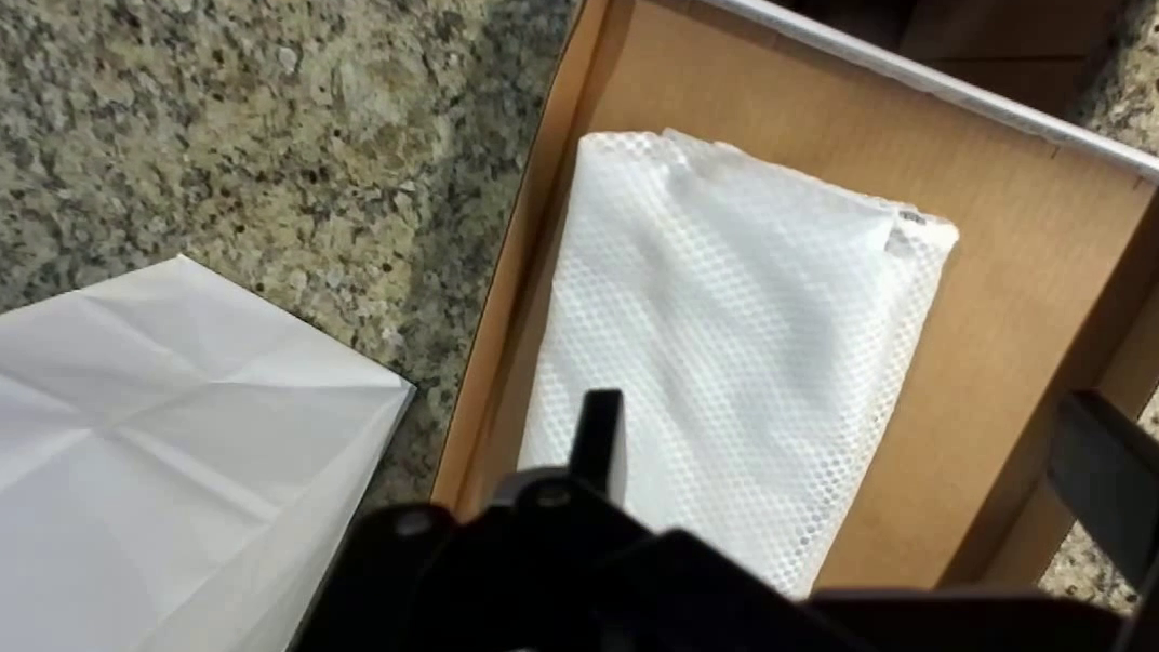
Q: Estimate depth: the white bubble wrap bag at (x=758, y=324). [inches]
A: The white bubble wrap bag at (x=758, y=324) sits about 15.0 inches away.
